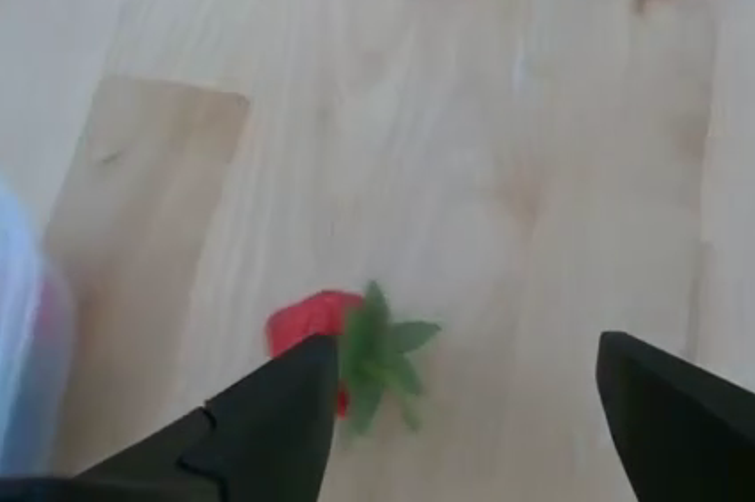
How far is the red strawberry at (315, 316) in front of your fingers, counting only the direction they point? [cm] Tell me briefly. 4.6 cm more.
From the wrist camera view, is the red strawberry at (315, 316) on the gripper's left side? Yes.
